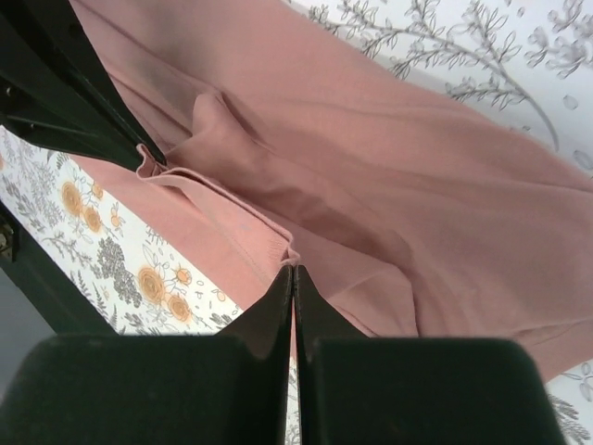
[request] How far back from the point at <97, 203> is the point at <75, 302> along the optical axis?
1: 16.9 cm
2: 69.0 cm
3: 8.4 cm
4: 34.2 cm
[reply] 3
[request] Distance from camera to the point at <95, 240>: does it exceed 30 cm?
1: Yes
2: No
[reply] 1
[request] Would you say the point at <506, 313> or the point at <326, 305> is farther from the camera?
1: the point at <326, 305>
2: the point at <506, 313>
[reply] 2
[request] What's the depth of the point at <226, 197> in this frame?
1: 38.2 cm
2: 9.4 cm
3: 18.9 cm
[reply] 3
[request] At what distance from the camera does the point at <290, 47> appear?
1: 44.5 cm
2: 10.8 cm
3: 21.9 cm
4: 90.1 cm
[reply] 3
